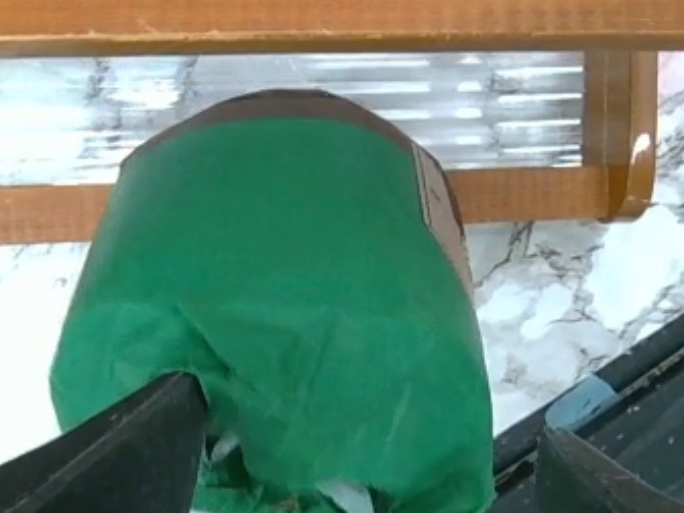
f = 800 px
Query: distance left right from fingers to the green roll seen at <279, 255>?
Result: left: 1.5 centimetres
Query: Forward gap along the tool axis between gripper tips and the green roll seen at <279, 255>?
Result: ~4.0 centimetres
